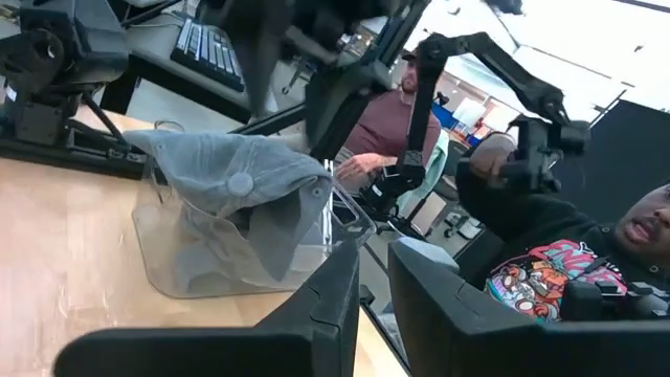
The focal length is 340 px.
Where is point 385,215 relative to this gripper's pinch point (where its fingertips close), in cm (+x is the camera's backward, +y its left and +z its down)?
(-67.2, -10.0, 3.4)

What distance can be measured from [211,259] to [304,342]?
1.058ft

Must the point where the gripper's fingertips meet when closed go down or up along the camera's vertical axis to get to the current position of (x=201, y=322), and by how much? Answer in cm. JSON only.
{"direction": "down", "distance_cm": 10.0}

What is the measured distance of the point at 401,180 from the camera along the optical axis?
29.38 inches

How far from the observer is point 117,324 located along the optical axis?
0.869 ft

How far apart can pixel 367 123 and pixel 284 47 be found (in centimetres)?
143.0

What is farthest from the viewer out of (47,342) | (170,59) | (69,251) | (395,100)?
(395,100)

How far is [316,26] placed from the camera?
0.864ft

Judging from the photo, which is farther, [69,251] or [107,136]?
[107,136]

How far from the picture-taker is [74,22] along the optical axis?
0.310 m

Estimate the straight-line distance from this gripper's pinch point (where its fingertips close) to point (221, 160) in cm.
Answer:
21.6

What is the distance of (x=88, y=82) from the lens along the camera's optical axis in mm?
337

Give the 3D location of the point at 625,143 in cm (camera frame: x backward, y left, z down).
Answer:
(-174.4, -149.8, -24.9)

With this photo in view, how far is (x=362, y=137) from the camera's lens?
1.658 m

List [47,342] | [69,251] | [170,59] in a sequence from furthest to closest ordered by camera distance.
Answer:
[170,59]
[69,251]
[47,342]

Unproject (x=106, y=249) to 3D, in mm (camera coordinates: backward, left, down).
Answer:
(-315, 217, 54)

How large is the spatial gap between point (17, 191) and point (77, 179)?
0.193 feet

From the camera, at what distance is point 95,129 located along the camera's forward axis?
15.73 inches

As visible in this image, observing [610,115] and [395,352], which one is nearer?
[395,352]

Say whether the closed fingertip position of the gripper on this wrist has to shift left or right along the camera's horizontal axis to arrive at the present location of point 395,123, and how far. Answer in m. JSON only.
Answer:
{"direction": "right", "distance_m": 0.264}

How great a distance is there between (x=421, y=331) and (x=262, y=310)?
0.318 meters

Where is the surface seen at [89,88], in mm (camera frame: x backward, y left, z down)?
(-349, 258, -108)

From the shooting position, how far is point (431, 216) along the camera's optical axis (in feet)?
10.633

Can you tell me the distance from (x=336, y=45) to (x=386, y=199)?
0.514 metres

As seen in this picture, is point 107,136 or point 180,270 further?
point 107,136

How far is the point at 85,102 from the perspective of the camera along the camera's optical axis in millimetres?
366

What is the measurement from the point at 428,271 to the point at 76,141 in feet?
1.471
